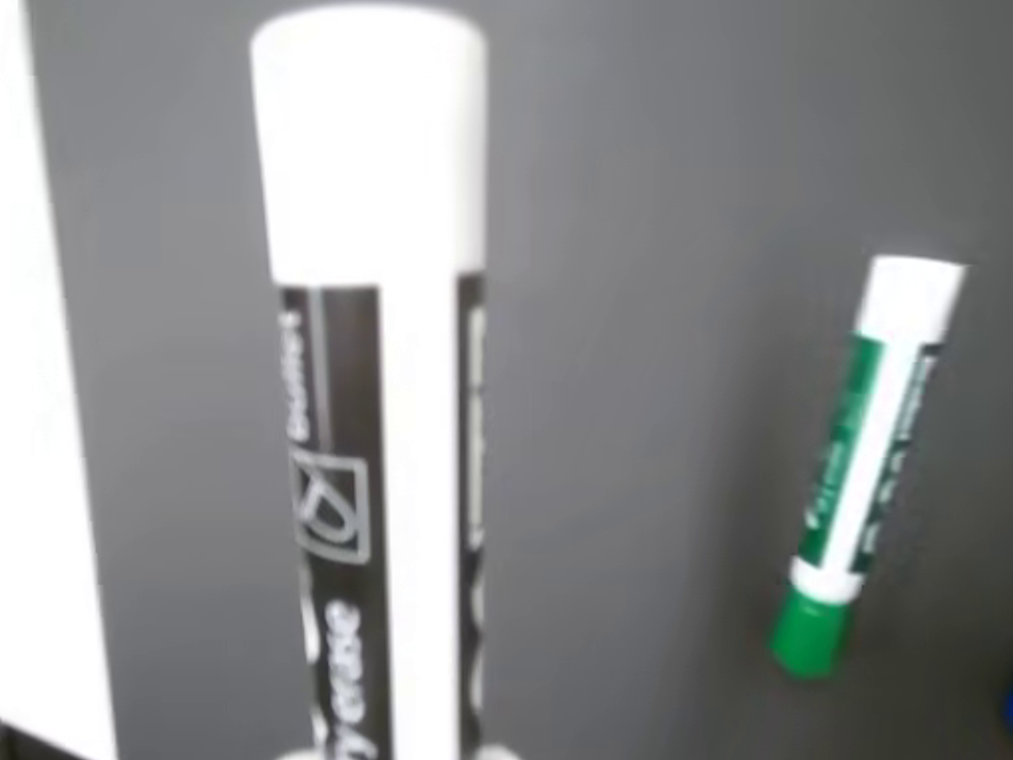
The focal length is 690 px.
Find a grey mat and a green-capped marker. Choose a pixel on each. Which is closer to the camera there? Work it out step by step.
Grey mat: pixel (653, 146), depth: about 18.4 cm
Green-capped marker: pixel (862, 462), depth: about 16.3 cm
Comparison: 16.3 < 18.4
Answer: green-capped marker
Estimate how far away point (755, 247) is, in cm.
18.2
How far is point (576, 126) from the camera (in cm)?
19.0
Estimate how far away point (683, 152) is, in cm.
18.2
